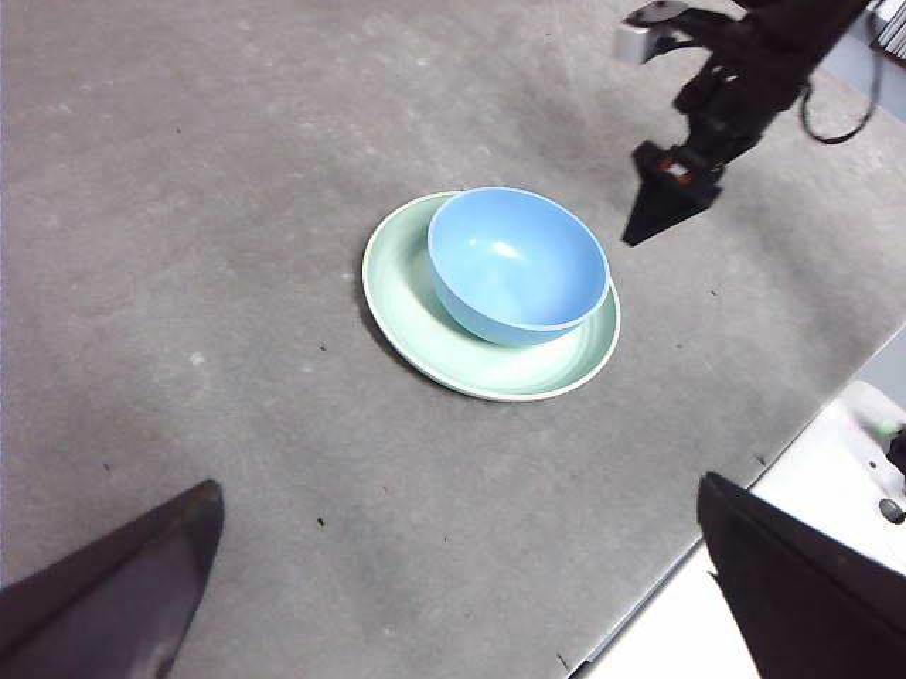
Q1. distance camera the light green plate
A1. 482 millimetres

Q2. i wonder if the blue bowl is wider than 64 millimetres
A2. Yes

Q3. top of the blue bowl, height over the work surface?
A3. 54 millimetres

